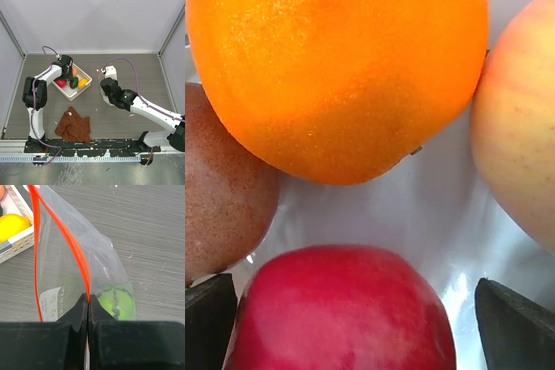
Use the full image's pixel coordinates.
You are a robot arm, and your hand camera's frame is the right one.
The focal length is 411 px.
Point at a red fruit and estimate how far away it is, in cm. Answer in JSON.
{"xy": [340, 351], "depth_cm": 10.5}
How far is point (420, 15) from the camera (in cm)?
8.6
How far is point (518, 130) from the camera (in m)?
0.092
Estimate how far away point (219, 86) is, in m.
0.097
